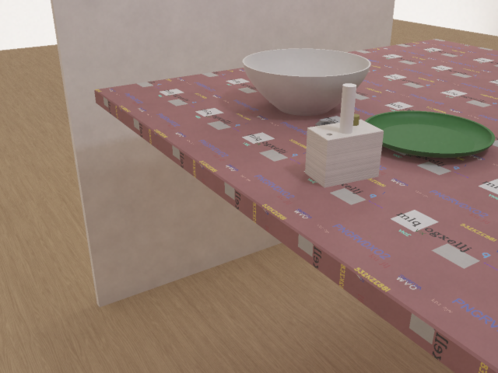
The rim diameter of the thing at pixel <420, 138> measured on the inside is 0.18 m.
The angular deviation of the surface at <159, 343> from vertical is 90°.
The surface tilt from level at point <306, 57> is 68°.
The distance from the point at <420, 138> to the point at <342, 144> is 0.21 m.
